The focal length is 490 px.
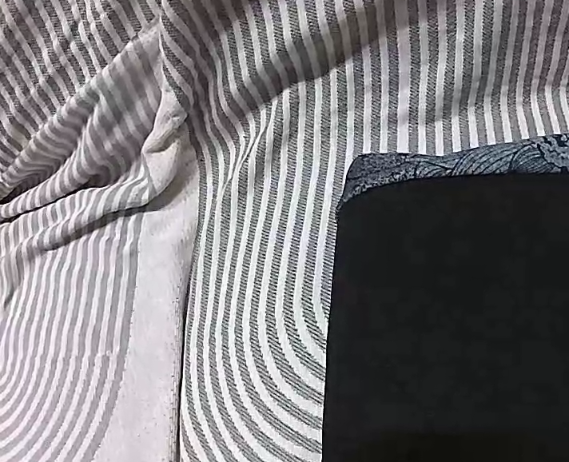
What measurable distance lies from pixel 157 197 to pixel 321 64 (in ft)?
0.625

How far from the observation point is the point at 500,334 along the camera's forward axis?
217mm

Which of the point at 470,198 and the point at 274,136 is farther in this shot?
the point at 274,136

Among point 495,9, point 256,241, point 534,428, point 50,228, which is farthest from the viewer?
point 50,228

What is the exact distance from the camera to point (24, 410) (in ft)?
1.245

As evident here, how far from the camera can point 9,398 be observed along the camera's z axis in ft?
1.282

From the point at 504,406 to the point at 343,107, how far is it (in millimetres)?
275

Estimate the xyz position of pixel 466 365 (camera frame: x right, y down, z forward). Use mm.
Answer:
(86, 63, 216)

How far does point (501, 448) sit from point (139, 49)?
0.399 metres

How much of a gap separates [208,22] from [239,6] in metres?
0.027

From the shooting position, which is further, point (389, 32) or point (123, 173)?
point (123, 173)

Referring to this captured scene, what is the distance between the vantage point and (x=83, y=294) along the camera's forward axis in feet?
1.389

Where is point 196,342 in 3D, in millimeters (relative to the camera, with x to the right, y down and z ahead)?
(-71, 84, 380)

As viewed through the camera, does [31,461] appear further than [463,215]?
Yes

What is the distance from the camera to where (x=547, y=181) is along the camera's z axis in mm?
254

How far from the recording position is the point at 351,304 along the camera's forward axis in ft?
0.850

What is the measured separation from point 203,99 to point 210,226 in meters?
0.112

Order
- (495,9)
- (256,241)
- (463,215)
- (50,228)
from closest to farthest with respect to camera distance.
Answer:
(463,215) → (495,9) → (256,241) → (50,228)

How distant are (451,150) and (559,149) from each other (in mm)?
118

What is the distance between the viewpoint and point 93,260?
0.440 m

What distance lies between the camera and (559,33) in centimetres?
32.5

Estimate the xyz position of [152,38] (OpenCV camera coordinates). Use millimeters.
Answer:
(-119, -167, 392)

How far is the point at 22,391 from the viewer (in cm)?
38.9
